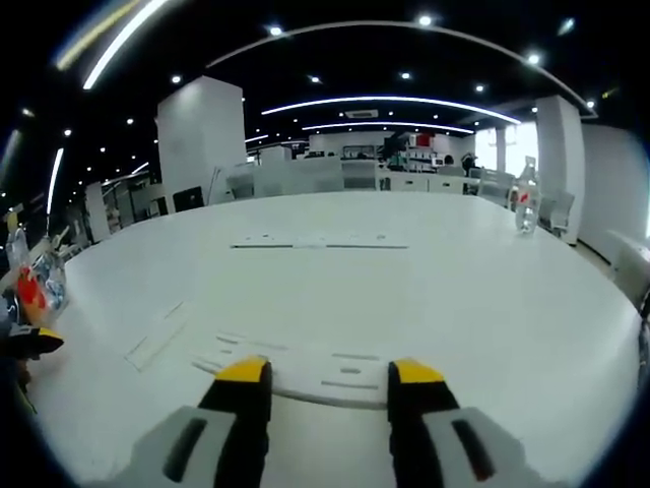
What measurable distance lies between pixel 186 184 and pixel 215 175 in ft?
1.71

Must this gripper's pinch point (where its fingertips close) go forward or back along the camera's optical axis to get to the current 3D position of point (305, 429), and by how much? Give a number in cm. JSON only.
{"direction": "back", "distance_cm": 3.8}

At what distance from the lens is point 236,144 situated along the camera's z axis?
2.65 meters

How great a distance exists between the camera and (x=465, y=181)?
6.066 ft

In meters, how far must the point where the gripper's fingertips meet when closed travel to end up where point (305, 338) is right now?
0.04

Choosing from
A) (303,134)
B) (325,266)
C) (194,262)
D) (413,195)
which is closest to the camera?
(325,266)

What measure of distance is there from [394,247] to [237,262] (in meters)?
0.23

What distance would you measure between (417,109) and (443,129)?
3.846 ft

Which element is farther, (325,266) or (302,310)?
(325,266)

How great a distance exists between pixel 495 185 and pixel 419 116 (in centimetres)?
458.2

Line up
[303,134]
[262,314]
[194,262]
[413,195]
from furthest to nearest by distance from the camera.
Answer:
[303,134] → [413,195] → [194,262] → [262,314]

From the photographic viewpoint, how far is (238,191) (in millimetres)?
2194

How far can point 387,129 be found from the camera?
506.7 cm

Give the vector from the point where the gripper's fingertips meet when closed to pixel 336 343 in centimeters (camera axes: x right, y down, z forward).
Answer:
(-0.4, 0.6, 2.3)

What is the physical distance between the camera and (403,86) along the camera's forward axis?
10.236ft

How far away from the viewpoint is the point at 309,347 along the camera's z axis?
14.9cm

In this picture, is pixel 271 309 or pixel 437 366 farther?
pixel 271 309

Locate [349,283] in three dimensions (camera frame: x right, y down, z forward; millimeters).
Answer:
(24, 24, 226)

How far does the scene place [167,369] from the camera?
12.1 centimetres

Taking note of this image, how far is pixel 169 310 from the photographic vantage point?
194mm

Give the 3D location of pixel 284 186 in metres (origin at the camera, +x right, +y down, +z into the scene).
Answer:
(-0.227, -0.400, 1.092)

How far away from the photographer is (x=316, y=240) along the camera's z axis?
351 millimetres

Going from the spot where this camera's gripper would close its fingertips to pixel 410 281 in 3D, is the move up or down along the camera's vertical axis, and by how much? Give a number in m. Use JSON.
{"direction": "up", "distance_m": 0.033}

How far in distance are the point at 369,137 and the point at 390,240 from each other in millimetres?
6073

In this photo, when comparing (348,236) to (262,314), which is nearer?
(262,314)

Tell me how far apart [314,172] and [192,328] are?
1.00 metres

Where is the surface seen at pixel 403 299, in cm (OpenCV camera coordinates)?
(7.2, 3.6, 19.1)
